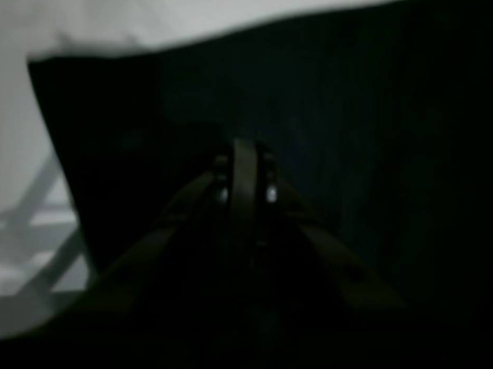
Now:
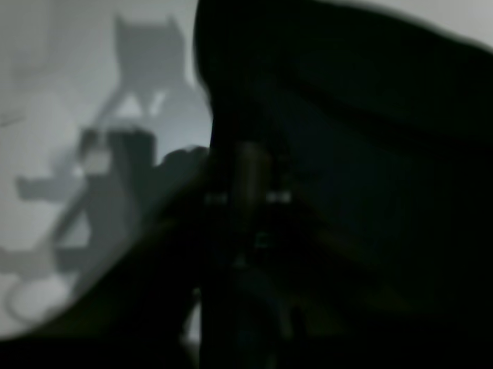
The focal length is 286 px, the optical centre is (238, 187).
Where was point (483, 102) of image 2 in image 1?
out of view
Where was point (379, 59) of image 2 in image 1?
out of view
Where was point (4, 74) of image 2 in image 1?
out of view
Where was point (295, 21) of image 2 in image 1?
out of view
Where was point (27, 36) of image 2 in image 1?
out of view
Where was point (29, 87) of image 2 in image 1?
out of view
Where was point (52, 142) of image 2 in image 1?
out of view
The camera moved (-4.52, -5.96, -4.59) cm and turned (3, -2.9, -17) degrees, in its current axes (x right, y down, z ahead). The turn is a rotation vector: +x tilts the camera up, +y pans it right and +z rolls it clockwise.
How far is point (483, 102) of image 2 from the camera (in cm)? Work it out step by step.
Match in image 1: out of view, so can't triangulate
Estimated depth ≈ 20.6 cm
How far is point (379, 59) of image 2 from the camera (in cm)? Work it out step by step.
Match in image 1: out of view, so can't triangulate
Estimated depth ≈ 20.0 cm
